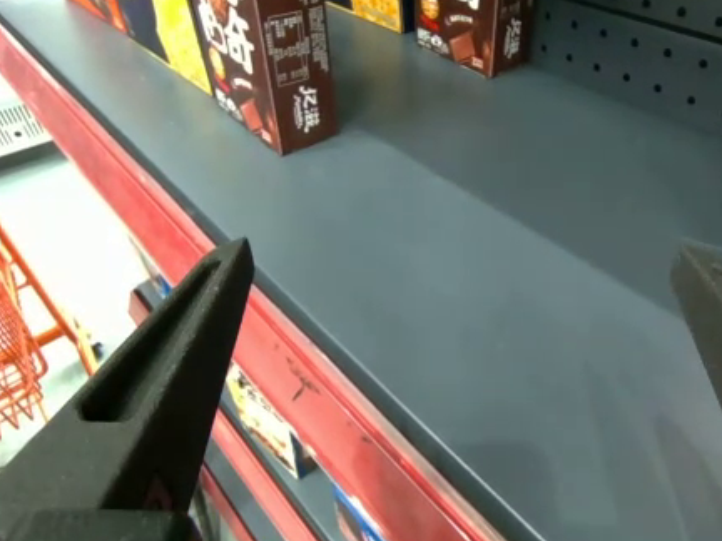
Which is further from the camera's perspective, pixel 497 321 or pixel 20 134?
pixel 20 134

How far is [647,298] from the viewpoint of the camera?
0.823 ft

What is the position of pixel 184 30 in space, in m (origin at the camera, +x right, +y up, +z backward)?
(-0.127, 0.176, -0.423)

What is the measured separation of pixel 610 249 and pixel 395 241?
0.115 m

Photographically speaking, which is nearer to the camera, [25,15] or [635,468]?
[635,468]

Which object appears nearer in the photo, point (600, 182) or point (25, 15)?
point (600, 182)

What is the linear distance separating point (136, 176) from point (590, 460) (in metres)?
0.329

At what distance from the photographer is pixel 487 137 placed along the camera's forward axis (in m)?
0.370

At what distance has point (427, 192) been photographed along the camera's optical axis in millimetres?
330

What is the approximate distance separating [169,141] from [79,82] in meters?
0.145

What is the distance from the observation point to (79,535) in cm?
6.4

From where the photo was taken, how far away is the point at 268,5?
0.336 metres

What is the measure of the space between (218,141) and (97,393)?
0.333 m

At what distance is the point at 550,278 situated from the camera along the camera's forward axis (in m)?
0.268

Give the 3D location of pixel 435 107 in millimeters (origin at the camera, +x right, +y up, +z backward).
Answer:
(57, 121, -406)

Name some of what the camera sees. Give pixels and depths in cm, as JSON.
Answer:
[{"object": "grey shelf", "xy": [447, 226], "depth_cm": 30.6}]

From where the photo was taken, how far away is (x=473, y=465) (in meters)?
0.204

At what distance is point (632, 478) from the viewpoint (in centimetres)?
19.1
